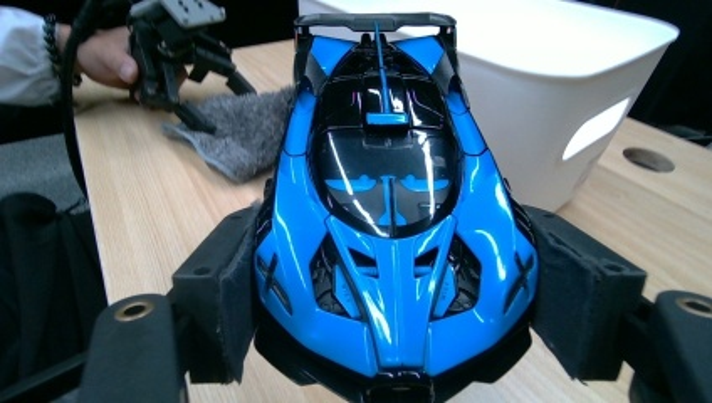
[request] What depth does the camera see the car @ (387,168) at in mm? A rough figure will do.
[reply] 82
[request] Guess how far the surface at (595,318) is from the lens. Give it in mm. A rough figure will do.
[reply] 66
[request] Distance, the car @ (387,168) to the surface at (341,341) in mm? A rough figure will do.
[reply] 37
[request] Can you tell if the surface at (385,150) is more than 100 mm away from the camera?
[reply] Nope
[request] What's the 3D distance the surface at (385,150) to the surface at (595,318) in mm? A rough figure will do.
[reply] 52
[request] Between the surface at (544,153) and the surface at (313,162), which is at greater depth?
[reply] surface at (544,153)
